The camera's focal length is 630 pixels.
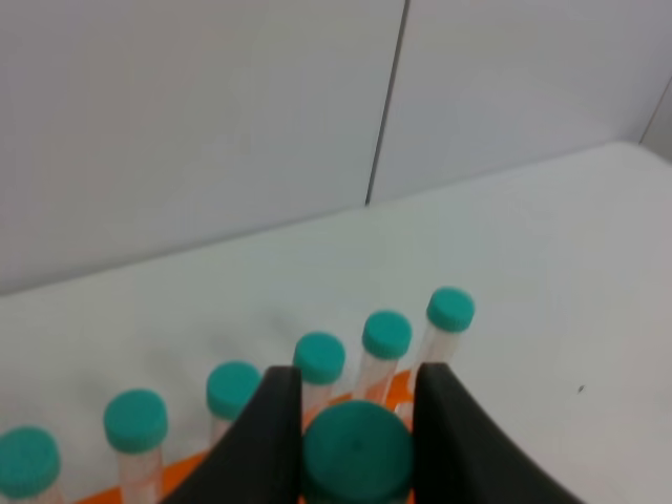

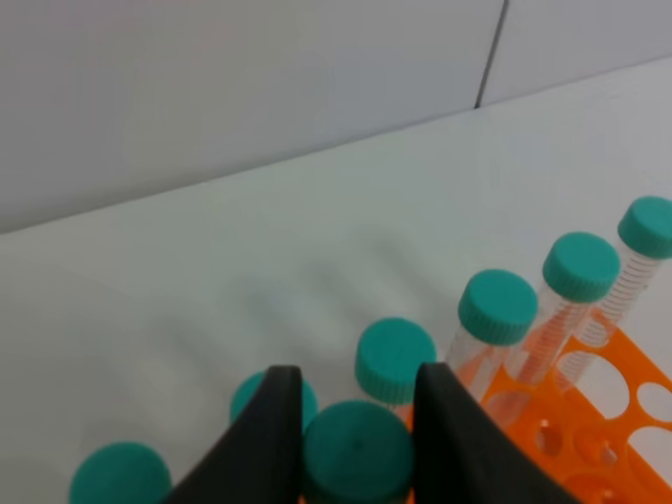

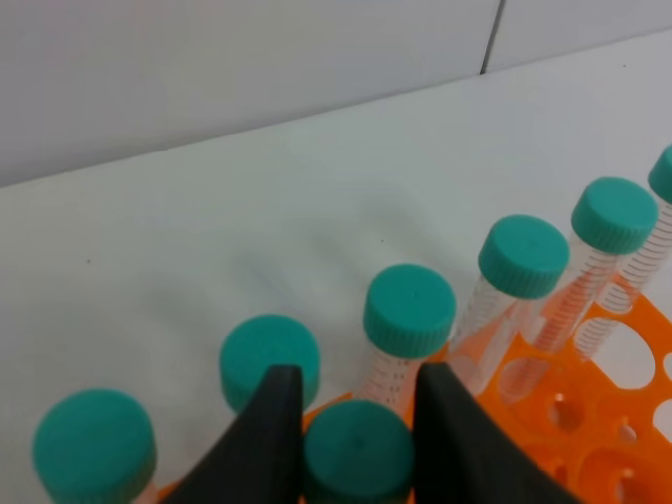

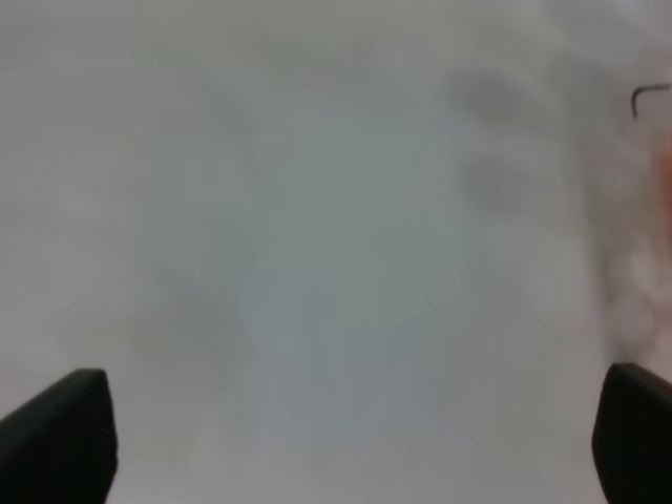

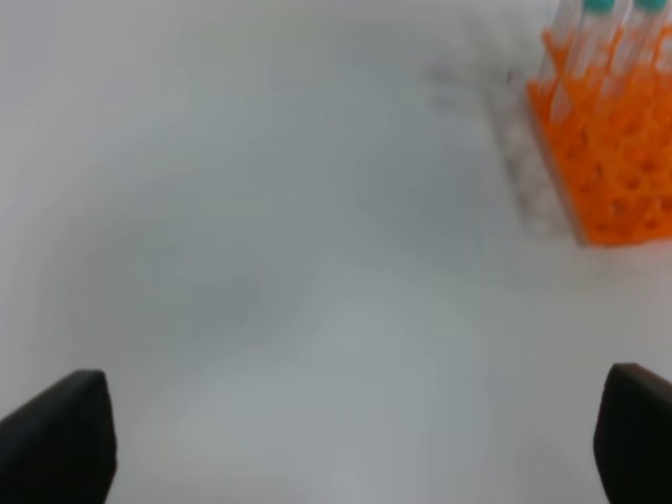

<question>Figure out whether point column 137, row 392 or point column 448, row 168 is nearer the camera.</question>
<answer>Point column 137, row 392.</answer>
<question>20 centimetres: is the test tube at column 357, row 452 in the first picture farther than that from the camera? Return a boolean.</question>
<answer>False</answer>
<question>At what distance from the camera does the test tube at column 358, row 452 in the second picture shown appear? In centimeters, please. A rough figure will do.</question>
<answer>11 centimetres.</answer>
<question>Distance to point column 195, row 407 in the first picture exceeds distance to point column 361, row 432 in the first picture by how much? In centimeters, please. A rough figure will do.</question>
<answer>24 centimetres.</answer>
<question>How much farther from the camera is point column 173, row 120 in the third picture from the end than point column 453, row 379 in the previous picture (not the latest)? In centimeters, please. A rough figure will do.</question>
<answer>14 centimetres.</answer>
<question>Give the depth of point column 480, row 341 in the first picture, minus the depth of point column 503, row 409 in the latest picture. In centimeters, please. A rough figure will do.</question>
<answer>7 centimetres.</answer>
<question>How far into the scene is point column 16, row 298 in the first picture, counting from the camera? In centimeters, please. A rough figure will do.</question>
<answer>41 centimetres.</answer>
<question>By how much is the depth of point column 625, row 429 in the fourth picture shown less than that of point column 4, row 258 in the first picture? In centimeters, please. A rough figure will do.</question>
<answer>29 centimetres.</answer>
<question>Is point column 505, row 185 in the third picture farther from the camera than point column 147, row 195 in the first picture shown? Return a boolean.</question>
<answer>False</answer>
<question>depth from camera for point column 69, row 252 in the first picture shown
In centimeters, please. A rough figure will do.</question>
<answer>43 centimetres.</answer>
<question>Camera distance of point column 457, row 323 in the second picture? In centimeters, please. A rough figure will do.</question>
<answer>33 centimetres.</answer>
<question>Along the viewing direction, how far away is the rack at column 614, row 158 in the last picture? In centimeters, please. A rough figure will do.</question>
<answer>43 centimetres.</answer>
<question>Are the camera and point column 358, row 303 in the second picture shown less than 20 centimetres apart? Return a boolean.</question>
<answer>False</answer>
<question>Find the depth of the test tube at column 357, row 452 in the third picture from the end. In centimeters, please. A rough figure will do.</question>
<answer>11 centimetres.</answer>
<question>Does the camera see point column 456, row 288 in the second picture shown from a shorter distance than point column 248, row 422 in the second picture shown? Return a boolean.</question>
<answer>False</answer>
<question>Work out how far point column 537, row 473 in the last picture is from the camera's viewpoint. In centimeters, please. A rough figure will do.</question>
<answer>35 centimetres.</answer>
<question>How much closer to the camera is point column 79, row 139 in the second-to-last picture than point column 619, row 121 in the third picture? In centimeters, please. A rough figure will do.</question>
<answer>19 centimetres.</answer>
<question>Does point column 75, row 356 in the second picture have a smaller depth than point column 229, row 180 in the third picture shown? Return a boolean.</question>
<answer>True</answer>
